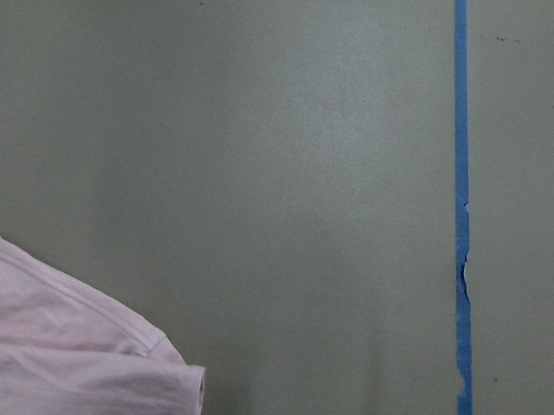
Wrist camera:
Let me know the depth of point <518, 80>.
12.8 inches.
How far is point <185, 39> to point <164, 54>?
0.8 inches.
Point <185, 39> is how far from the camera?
12.6 inches.
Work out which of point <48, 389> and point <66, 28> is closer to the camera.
Point <48, 389>.
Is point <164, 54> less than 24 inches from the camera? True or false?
True.
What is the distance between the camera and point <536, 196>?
11.9 inches.
